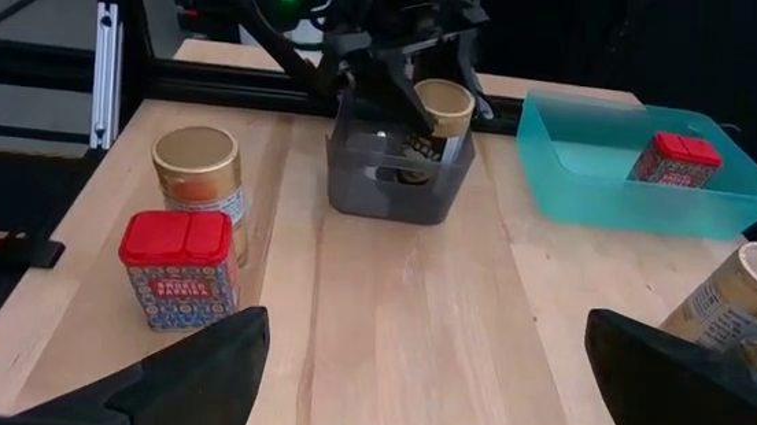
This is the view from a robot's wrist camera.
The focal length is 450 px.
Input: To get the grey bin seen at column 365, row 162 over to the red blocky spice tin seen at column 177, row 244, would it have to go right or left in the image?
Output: left
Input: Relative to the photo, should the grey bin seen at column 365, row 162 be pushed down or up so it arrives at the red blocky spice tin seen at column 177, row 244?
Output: down
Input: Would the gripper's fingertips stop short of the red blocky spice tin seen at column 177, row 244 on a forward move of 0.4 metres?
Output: no
